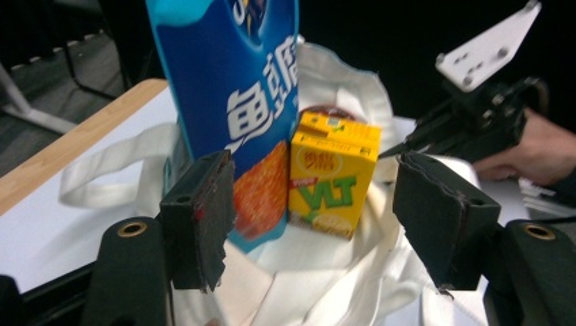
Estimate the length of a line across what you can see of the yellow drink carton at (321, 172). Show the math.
Real size ≈ 6.2 cm
Edge pixels: (291, 165), (369, 184)
Size in pixels = √((369 - 291)² + (184 - 165)²) = 80 px
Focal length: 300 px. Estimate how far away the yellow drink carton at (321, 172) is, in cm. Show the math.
Distance = focal length · real size / size in pixels = 300 · 6.2 / 80 = 23.2 cm
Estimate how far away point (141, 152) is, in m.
0.16
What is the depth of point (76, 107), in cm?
147.5
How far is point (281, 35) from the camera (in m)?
0.22
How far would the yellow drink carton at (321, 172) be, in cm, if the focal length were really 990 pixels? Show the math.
Distance = focal length · real size / size in pixels = 990 · 6.2 / 80 = 76.7 cm
